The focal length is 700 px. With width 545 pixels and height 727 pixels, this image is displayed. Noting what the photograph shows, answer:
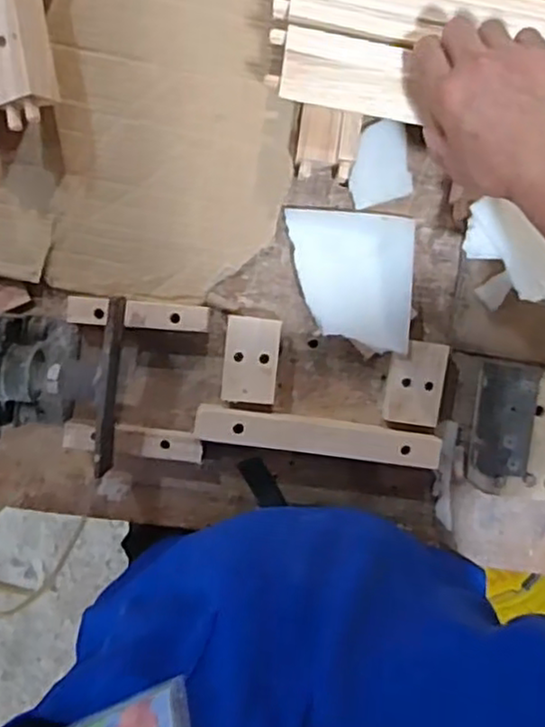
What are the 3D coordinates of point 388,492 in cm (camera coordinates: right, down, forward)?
(11.4, 12.7, 67.2)

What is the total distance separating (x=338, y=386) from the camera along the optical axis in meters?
0.67

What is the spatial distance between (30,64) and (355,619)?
0.49 meters

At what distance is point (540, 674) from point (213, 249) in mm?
466

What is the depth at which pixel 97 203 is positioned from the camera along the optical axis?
0.65 meters

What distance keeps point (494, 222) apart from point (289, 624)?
1.234 ft

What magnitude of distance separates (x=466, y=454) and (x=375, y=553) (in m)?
0.21

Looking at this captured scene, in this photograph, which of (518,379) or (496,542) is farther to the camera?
(496,542)

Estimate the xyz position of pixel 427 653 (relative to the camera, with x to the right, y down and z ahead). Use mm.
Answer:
(74, 138, 320)

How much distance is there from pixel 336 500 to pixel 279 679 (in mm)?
377

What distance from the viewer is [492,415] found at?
61.0 cm

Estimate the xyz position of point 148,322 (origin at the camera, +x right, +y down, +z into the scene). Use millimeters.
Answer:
(-111, -37, 634)

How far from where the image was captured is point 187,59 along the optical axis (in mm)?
647

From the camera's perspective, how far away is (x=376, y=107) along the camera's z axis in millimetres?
566

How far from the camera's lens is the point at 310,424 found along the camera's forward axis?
2.063 ft

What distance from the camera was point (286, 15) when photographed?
570 millimetres

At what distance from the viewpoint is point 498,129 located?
47.8 centimetres

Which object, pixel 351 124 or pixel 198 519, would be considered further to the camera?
pixel 198 519

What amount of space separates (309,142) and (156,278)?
18.4cm

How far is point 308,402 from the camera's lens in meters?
0.66
